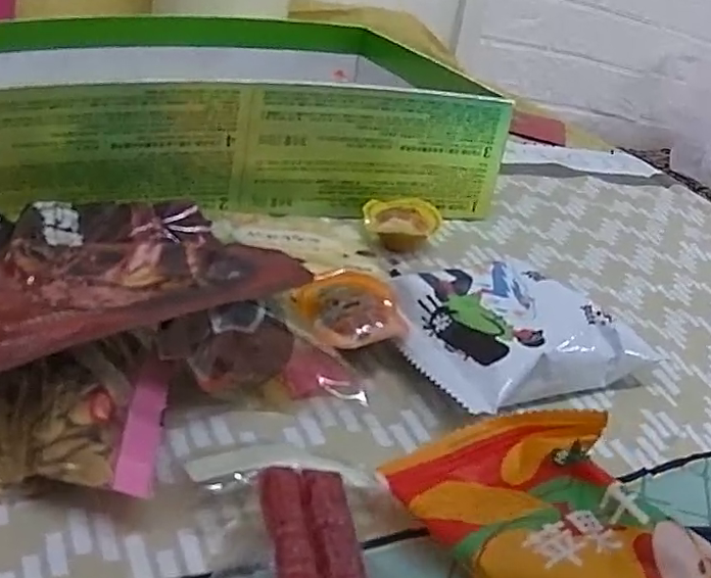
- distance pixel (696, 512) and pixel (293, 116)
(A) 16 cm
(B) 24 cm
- (B) 24 cm
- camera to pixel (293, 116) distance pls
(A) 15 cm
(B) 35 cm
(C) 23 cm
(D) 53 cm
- (B) 35 cm
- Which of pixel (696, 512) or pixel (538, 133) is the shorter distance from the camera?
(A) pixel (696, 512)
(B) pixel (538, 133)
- (A) pixel (696, 512)
